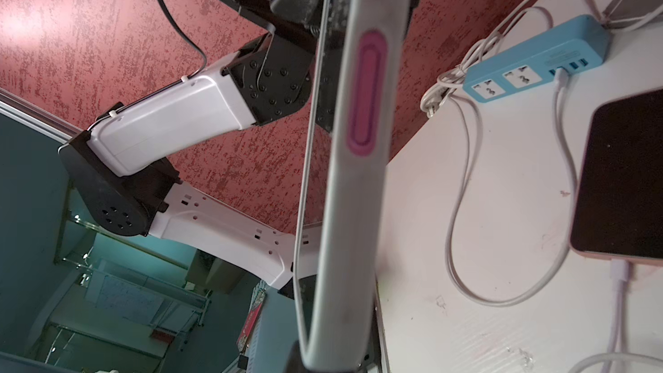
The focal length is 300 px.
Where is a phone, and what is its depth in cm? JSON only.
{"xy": [640, 181], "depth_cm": 25.3}
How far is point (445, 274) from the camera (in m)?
0.39
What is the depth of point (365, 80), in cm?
5.7
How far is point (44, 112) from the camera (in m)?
0.69
